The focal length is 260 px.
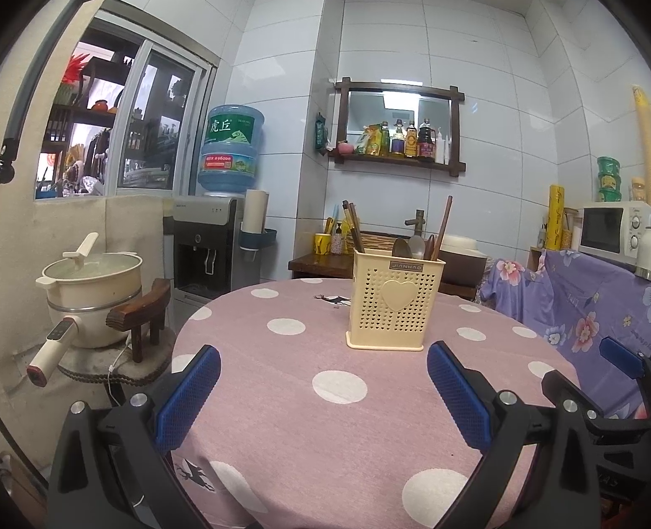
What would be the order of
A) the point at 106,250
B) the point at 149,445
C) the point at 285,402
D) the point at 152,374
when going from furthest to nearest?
1. the point at 106,250
2. the point at 152,374
3. the point at 285,402
4. the point at 149,445

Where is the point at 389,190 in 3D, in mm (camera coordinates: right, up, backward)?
(357, 414, -1365)

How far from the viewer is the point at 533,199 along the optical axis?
1.115 m

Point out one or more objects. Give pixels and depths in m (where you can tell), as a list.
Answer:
- water dispenser (217, 242)
- cream perforated utensil holder (397, 301): 0.378 m
- round pink polka-dot table (307, 409): 0.246 m
- cream electric pot (89, 292)

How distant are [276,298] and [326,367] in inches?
11.39

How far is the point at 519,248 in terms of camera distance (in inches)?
47.01

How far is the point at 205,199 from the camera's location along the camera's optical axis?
899 mm

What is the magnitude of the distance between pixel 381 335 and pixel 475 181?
1.262 metres

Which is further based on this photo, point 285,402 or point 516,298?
point 516,298

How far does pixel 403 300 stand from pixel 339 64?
64.29 inches

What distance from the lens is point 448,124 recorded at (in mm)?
1207

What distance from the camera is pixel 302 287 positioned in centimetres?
71.0

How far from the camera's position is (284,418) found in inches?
8.99

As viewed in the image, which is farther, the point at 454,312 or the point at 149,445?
the point at 454,312

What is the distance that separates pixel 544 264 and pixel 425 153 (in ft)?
2.789

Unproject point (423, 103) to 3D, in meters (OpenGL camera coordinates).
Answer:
(0.580, 0.955, -1.221)

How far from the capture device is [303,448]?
0.626ft

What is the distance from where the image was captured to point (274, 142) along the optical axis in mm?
1084
